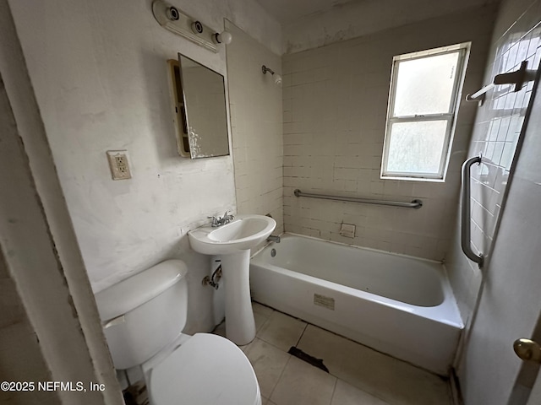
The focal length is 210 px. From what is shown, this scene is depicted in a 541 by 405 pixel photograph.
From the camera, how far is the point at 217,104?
1377 millimetres

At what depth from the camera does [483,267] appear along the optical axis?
3.33 feet

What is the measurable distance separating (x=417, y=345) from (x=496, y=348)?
0.54m

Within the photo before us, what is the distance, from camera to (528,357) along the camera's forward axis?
45 centimetres

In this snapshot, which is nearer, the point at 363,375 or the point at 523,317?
the point at 523,317

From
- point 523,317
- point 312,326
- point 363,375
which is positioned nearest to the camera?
point 523,317

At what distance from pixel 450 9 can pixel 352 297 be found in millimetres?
1981

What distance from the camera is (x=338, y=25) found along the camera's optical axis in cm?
170

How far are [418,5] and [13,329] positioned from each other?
7.56ft

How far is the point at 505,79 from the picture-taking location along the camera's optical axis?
879 millimetres

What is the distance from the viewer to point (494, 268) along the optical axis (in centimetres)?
92

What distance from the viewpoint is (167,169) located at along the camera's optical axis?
1149mm

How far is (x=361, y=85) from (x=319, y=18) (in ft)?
2.12

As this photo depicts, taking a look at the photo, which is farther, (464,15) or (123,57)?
(464,15)

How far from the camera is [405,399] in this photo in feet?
3.80

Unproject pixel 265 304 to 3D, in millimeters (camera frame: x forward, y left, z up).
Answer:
(1833, 40, -875)

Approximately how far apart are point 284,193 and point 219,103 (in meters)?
1.18

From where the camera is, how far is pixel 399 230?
1.84 meters

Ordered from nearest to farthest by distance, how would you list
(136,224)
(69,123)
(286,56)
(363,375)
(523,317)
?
(523,317) → (69,123) → (136,224) → (363,375) → (286,56)

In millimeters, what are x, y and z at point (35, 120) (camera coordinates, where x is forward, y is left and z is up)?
(236, 260, 91)

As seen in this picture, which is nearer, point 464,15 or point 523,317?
point 523,317

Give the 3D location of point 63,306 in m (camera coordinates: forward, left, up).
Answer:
(0.26, 0.25, -0.13)

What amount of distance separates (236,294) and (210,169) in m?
0.85
